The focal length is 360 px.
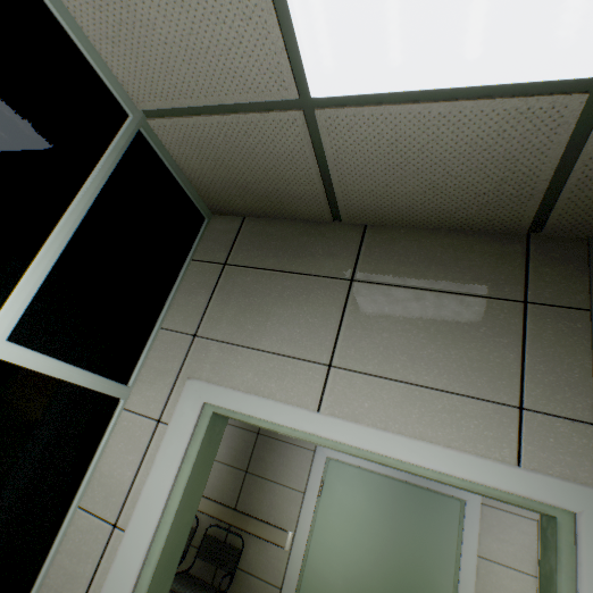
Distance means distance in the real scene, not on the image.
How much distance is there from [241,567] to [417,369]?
13.3 ft

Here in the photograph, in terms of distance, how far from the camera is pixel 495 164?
5.02ft

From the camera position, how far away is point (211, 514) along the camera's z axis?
460cm

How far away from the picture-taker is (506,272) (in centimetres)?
179

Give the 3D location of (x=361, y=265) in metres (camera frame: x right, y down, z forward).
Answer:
(0.36, -0.17, 2.02)

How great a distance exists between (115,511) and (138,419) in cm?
42

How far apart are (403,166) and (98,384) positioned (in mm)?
1825

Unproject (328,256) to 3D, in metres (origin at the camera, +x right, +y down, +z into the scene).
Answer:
(0.18, -0.23, 2.10)

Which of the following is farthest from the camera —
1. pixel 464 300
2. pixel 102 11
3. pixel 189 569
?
pixel 189 569

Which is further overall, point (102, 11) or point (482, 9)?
point (102, 11)

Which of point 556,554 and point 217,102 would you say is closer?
point 556,554

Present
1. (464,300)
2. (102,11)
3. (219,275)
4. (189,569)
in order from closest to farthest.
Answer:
(102,11) < (464,300) < (219,275) < (189,569)

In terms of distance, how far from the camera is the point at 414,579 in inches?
151

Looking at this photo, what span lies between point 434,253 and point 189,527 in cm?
186

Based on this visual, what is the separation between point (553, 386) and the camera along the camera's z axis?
1521 mm

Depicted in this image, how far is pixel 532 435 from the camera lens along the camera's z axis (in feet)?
4.81

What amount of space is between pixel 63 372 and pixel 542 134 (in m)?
2.20

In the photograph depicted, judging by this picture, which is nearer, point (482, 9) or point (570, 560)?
point (482, 9)

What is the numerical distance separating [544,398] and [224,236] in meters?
1.91

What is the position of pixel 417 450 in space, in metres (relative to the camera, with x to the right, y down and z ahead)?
(0.50, 0.63, 1.52)

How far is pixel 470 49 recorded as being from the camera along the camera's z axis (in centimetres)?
117

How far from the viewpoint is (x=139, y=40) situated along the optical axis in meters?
1.45

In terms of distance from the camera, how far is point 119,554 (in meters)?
1.63
